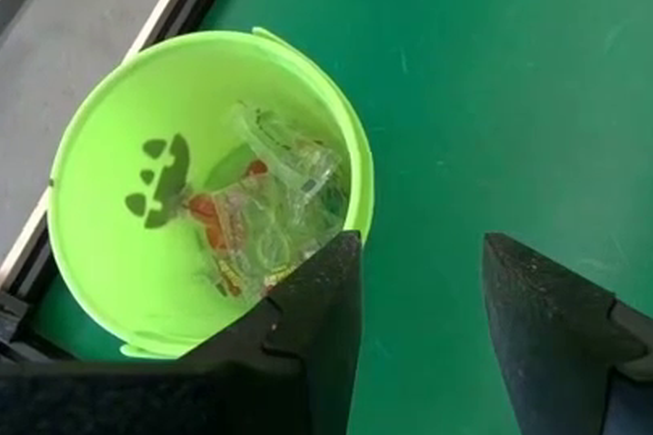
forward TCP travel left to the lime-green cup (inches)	7.2
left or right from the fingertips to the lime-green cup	left
